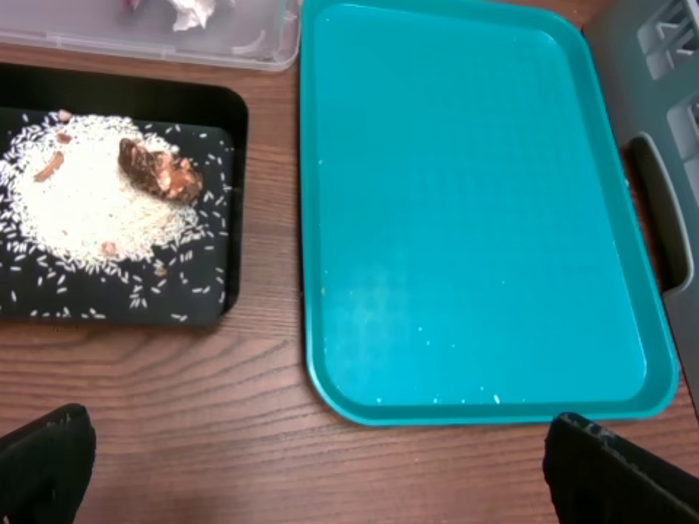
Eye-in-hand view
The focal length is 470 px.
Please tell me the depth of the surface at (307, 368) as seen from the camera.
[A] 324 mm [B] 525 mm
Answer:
[A]
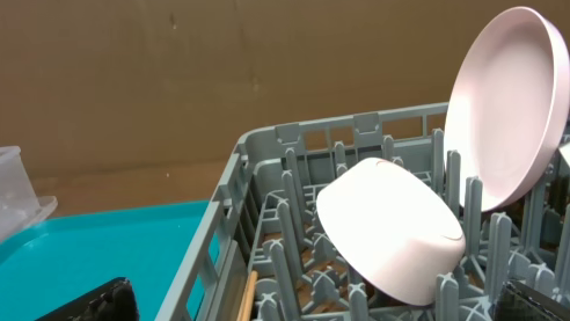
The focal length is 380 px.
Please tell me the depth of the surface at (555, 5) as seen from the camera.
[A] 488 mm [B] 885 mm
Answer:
[A]
